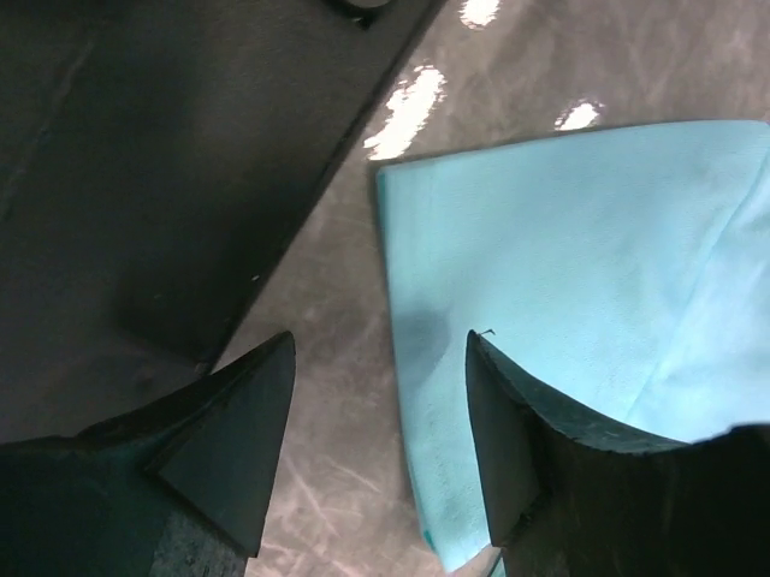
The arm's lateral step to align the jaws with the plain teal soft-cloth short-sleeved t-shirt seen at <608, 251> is 8 centimetres right.
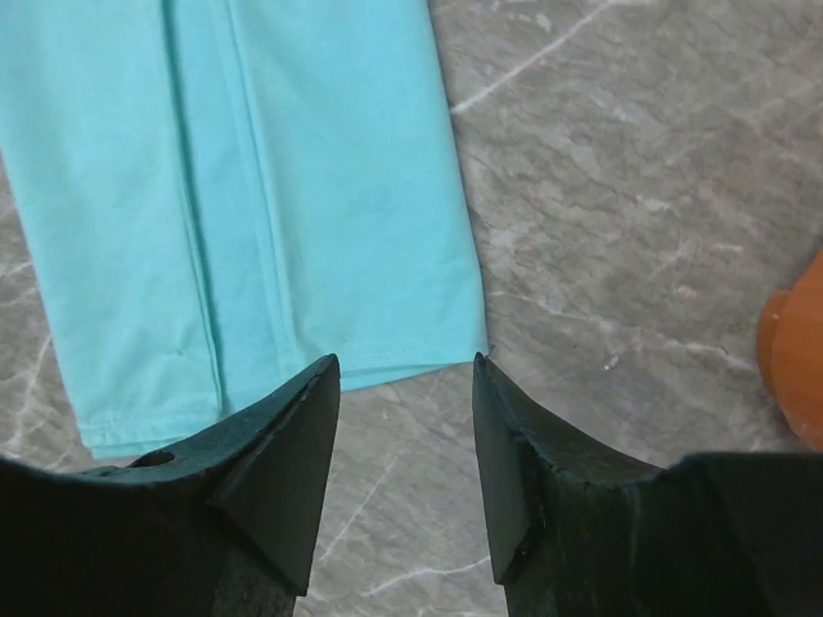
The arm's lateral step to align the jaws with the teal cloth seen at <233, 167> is 10 centimetres left.
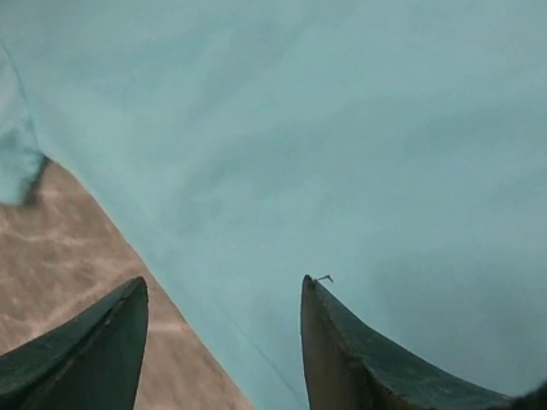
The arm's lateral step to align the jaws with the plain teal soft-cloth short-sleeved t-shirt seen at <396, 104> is 8 centimetres right.
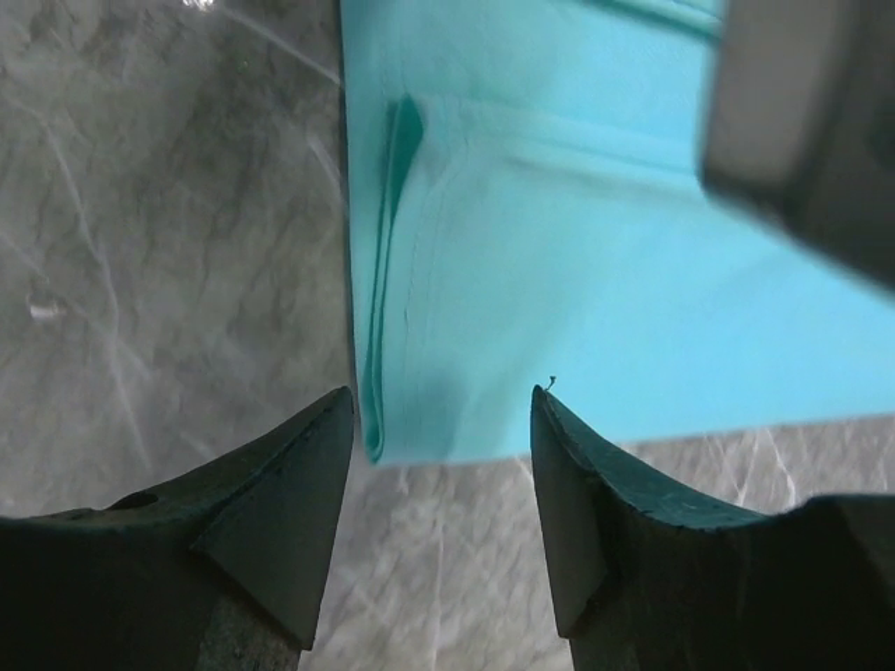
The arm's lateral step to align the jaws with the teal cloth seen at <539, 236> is 3 centimetres right.
